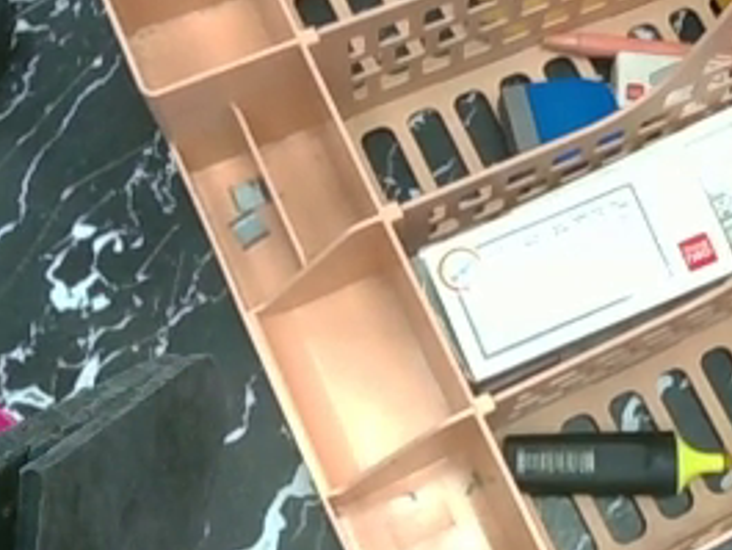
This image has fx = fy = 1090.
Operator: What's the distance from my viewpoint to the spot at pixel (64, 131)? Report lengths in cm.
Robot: 52.3 cm
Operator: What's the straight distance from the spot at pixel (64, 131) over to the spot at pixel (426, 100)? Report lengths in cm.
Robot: 16.4 cm
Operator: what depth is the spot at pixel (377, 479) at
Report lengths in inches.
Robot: 17.2 in
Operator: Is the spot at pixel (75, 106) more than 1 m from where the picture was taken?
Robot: No
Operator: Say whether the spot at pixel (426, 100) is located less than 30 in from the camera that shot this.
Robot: Yes
